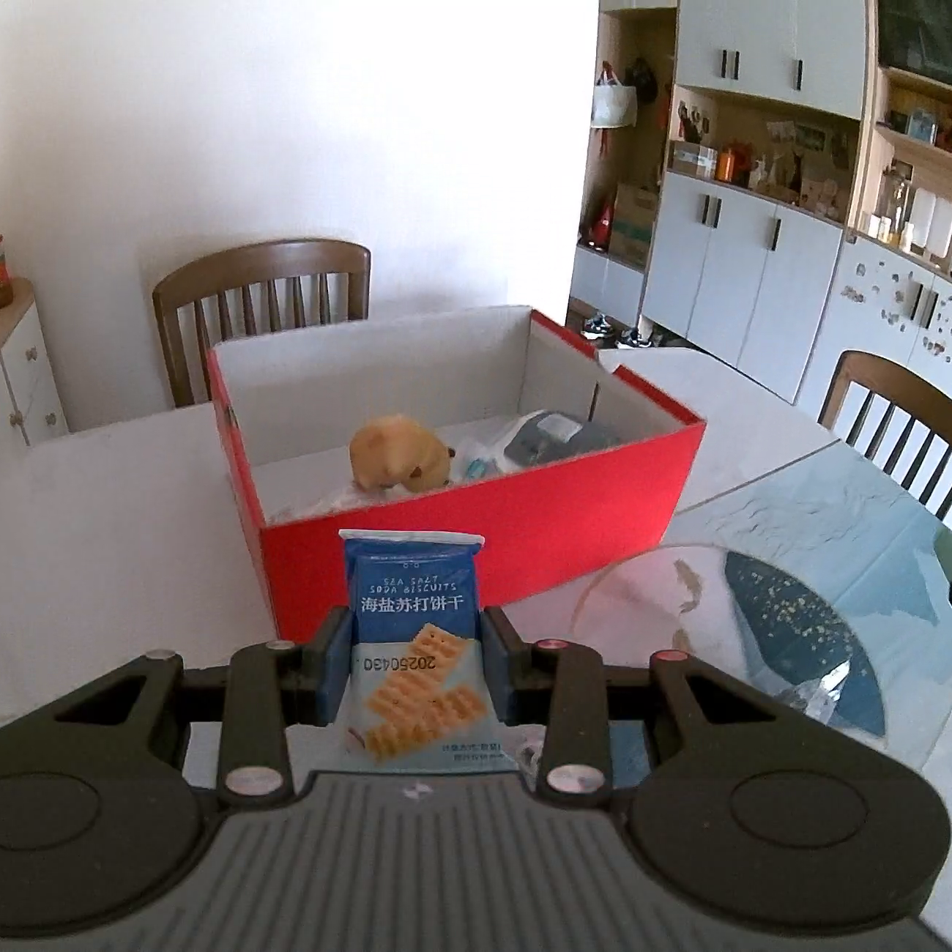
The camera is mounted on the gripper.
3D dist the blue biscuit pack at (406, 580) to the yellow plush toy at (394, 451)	18.6 cm
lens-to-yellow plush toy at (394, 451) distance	33.0 cm
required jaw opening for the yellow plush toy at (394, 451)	4.4 cm
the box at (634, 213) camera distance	240.1 cm
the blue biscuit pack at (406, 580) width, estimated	3.5 cm
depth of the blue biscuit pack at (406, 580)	15.1 cm
